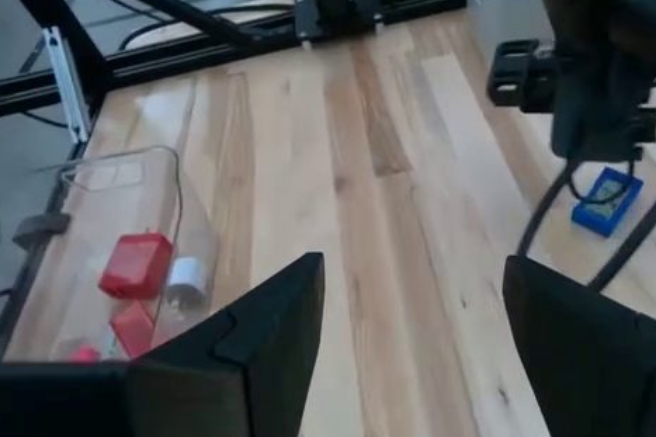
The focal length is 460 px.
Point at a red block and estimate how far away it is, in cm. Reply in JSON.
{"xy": [134, 277], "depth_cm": 40.3}
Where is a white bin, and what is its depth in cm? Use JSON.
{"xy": [504, 4], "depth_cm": 52.2}
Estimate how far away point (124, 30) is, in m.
0.727
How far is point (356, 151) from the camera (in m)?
0.504
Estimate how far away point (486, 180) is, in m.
0.446
